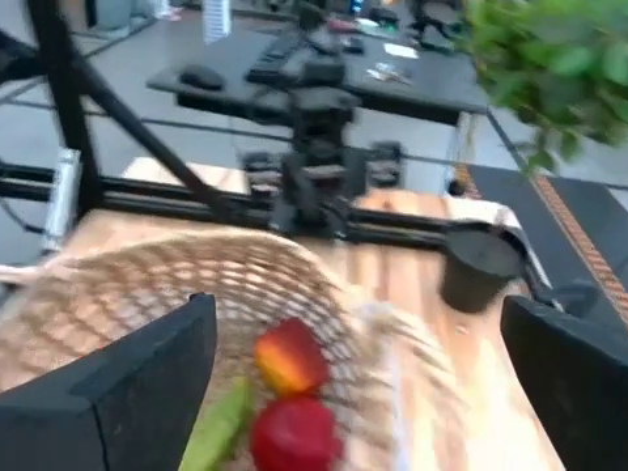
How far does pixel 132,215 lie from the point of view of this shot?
Approx. 70.8 cm

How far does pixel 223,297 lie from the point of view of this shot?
Approx. 51.7 cm

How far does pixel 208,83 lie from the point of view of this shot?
Approx. 101.0 cm

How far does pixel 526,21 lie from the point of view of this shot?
Approx. 41.3 cm

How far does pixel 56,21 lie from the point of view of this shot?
Approx. 53.6 cm

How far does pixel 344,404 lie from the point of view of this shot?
Approx. 44.3 cm

